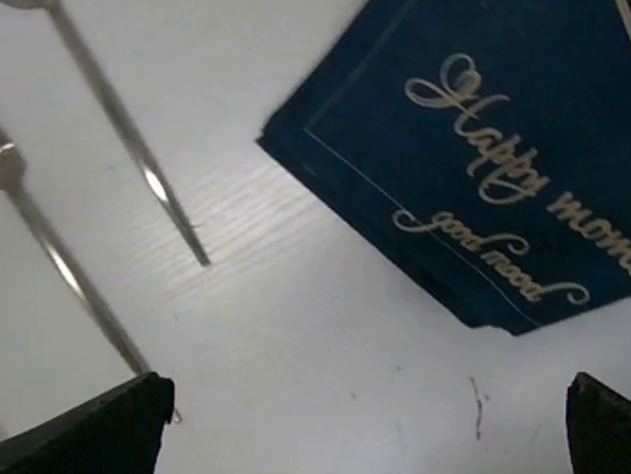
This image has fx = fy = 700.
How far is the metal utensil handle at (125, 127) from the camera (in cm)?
37.3
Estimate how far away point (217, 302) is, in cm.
40.7
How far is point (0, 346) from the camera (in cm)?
41.6
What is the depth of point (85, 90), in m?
0.381
